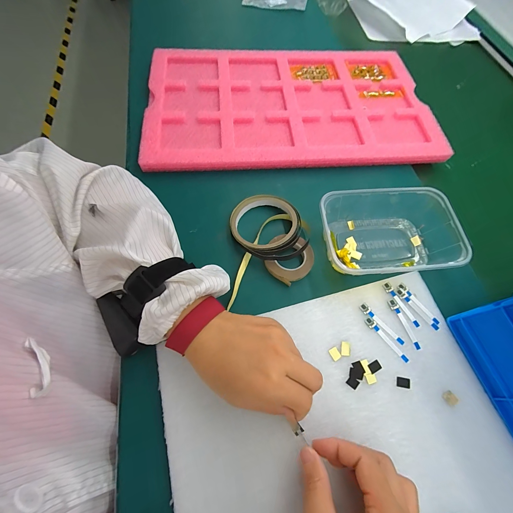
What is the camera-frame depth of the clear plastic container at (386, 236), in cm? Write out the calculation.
Opposite edges: (323, 235), (461, 225)
Physical size across the view ≈ 18.1 cm
Size in the image = sqrt((461 - 323)^2 + (235 - 225)^2) = 138 px
Focal length ≈ 260 px
Depth = focal length * physical size / size in the image = 260 * 18.1 / 138 = 34.1 cm
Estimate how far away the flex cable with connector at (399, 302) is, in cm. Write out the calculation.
Opposite edges: (384, 283), (417, 327)
Physical size across the view ≈ 6.7 cm
Size in the image = sqrt((417 - 384)^2 + (327 - 283)^2) = 55 px
Depth = focal length * physical size / size in the image = 260 * 6.7 / 55 = 31.7 cm
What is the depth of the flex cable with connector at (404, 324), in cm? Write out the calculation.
Opposite edges: (390, 300), (420, 349)
Physical size across the view ≈ 6.8 cm
Size in the image = sqrt((420 - 390)^2 + (349 - 300)^2) = 57 px
Depth = focal length * physical size / size in the image = 260 * 6.8 / 57 = 31.0 cm
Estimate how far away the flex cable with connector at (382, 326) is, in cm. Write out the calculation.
Opposite edges: (361, 304), (402, 345)
Physical size across the view ≈ 6.7 cm
Size in the image = sqrt((402 - 361)^2 + (345 - 304)^2) = 58 px
Depth = focal length * physical size / size in the image = 260 * 6.7 / 58 = 30.0 cm
